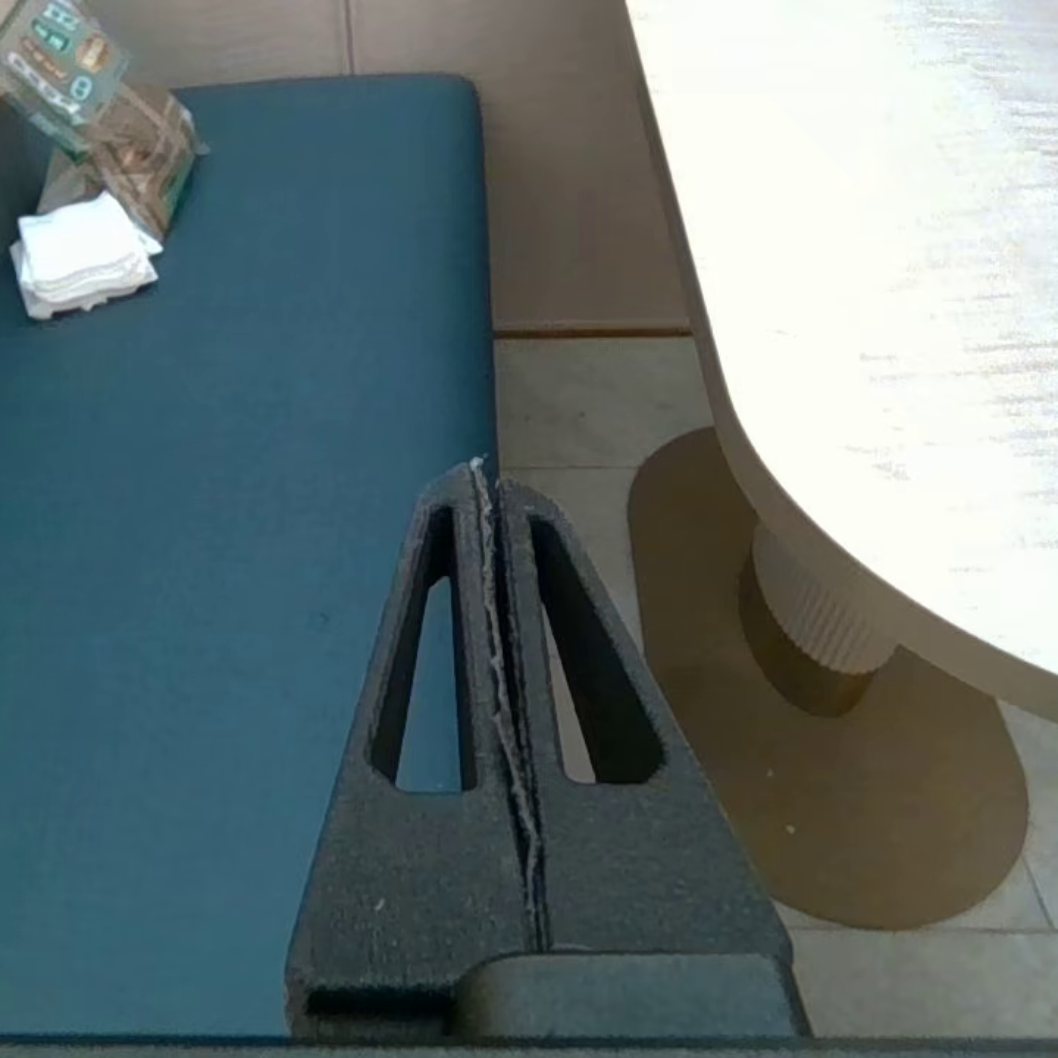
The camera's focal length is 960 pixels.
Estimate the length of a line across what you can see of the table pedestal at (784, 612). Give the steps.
Real span ≈ 72.5 cm
Edge pixels: (690, 434), (945, 918)
Apparent span = √((945 - 690)² + (918 - 434)²) = 547 px
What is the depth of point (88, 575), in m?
0.762
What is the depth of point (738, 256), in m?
0.443
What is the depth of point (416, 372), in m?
0.905
